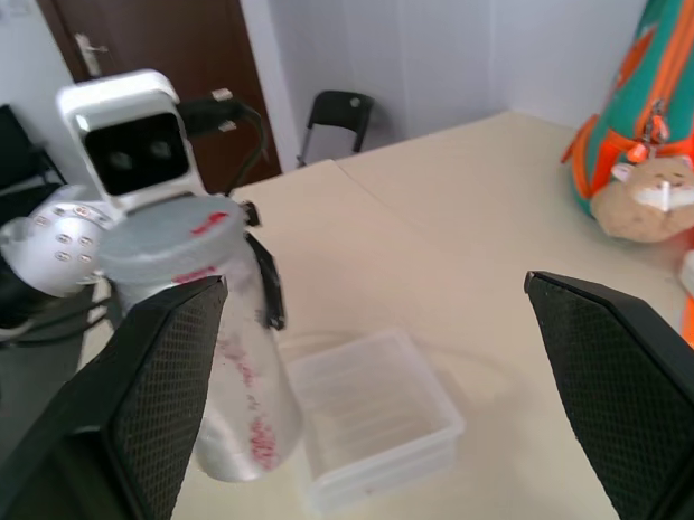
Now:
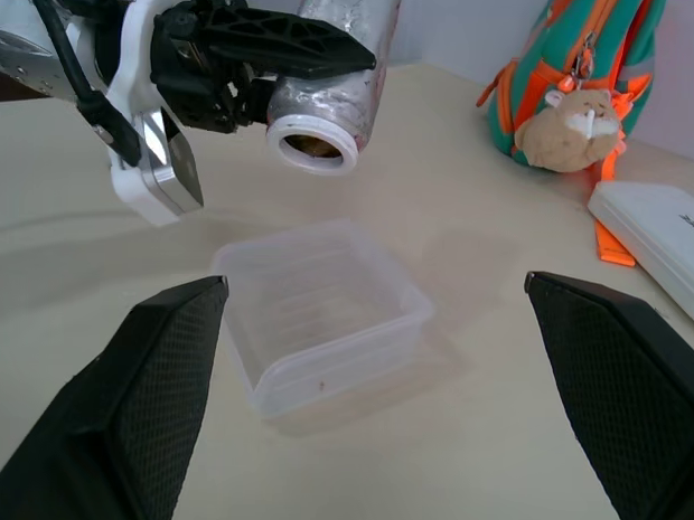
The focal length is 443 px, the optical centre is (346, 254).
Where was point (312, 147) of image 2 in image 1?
moved
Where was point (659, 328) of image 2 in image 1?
on the gripper
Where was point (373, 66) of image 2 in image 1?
moved
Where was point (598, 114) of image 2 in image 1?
[674, 184]
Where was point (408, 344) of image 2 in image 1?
[448, 453]
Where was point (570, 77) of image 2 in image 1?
[641, 145]
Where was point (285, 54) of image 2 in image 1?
moved
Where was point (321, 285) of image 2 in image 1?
[383, 384]
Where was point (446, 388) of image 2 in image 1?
[488, 495]
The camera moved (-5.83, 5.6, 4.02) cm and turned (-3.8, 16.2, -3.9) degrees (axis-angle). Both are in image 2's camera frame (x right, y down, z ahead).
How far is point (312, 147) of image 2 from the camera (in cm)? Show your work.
In image 1: it moved, so can't triangulate
Estimated depth ≈ 22.2 cm
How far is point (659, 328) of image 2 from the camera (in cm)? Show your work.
In image 1: it moves with the camera, so can't triangulate
Estimated depth ≈ 6.8 cm
